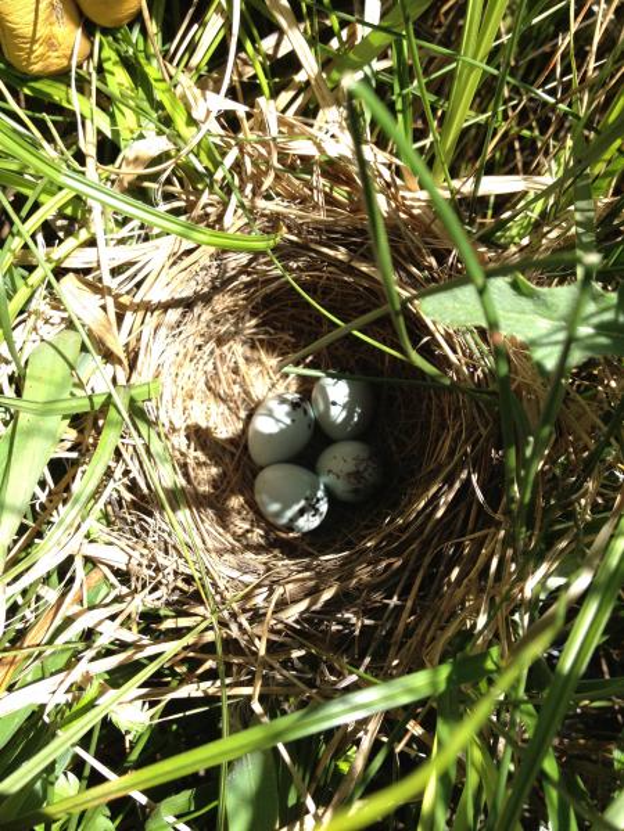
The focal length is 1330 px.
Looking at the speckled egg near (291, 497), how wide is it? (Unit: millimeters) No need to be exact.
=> 20
